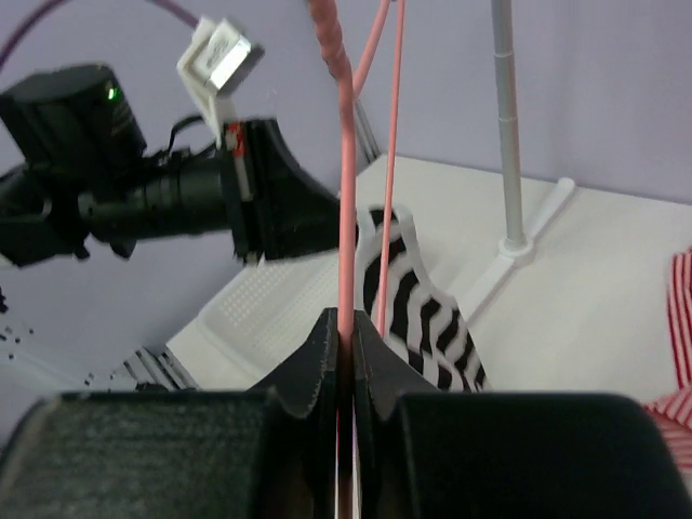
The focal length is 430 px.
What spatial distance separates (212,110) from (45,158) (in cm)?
11.2

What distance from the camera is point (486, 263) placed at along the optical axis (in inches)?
28.10

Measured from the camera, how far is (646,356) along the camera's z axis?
1.684ft

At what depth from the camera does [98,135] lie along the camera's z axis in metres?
0.25

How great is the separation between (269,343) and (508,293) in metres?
0.41

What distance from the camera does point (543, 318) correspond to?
0.60m

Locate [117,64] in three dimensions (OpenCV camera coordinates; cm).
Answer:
(-39.5, -33.8, 70.9)

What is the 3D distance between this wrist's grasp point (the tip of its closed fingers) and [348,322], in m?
0.02

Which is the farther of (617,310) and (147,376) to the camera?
(147,376)

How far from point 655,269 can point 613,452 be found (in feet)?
2.28

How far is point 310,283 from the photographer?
83.1 cm

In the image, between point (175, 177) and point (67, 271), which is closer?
point (175, 177)

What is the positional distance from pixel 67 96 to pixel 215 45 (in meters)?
0.09

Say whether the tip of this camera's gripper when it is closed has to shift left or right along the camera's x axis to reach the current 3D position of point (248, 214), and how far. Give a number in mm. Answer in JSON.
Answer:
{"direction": "left", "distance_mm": 67}

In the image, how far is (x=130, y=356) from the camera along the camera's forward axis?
88.1cm

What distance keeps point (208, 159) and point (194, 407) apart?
0.28 m

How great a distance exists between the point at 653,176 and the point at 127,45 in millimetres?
891

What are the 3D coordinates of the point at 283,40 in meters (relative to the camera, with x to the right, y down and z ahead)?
(-0.140, -0.472, 0.887)

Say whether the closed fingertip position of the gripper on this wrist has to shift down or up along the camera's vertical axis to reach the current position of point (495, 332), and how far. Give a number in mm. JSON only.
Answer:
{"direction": "down", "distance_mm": 80}

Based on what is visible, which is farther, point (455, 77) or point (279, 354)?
point (455, 77)

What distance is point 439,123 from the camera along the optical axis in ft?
2.96

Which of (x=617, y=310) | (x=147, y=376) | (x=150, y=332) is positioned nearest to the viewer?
(x=617, y=310)

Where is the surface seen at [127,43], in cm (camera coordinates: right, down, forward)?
(-37.8, -37.3, 70.8)

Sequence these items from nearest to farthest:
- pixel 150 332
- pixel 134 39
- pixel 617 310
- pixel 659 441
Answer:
pixel 659 441
pixel 617 310
pixel 134 39
pixel 150 332

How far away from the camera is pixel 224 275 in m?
0.97

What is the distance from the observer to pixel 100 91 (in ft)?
0.80

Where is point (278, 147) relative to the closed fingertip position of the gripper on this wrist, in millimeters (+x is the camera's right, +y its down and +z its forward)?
(-46, -97, 132)
